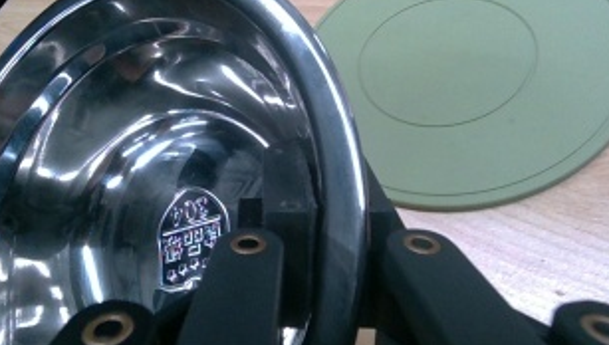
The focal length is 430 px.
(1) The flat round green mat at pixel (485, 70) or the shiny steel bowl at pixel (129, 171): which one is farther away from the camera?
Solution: That would be the flat round green mat.
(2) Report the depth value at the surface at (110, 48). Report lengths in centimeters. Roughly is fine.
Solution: I'd say 16 centimeters.
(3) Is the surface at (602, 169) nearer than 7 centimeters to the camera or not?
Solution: No
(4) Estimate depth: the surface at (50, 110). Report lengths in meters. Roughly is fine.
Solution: Estimated at 0.17 meters.
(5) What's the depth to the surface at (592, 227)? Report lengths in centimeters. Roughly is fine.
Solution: The surface at (592, 227) sits about 17 centimeters away.
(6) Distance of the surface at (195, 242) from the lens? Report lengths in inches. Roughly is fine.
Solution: It's roughly 6 inches from the lens.
